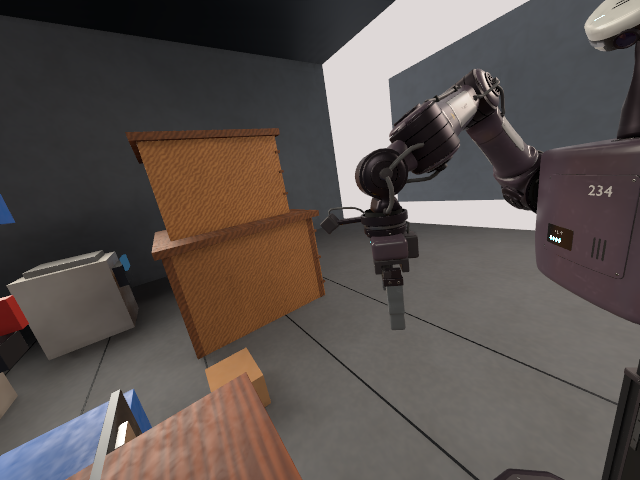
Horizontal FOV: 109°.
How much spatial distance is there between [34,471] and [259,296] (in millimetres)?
1715

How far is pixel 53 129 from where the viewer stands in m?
3.797

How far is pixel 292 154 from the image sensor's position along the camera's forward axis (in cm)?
629.7

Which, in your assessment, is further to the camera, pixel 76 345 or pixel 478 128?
pixel 76 345

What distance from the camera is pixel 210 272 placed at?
7.146ft

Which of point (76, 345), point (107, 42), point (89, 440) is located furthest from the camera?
point (107, 42)

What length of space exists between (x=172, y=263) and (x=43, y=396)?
172.9cm

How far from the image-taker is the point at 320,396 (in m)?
1.619

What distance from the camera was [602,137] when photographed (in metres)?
4.985

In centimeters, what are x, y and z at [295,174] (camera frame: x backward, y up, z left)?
(-642.0, 183.9, 68.8)

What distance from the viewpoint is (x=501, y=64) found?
594.9cm

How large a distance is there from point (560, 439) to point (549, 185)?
60.38 inches

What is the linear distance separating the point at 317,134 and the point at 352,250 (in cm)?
397.0

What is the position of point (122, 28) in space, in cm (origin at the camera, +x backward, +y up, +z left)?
(-400.6, 370.6, 346.1)

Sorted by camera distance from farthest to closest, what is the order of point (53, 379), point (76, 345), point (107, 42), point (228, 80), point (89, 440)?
point (228, 80)
point (107, 42)
point (76, 345)
point (53, 379)
point (89, 440)

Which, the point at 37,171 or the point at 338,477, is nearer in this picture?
the point at 338,477

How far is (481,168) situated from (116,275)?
8.917 meters

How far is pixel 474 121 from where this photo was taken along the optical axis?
0.486 meters

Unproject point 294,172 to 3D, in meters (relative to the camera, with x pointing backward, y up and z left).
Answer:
(-6.396, 1.888, 0.713)

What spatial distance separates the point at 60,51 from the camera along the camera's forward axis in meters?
3.741

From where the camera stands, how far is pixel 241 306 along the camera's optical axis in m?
2.390

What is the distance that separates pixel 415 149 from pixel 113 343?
3.807 m

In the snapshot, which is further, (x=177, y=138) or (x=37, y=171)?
(x=37, y=171)
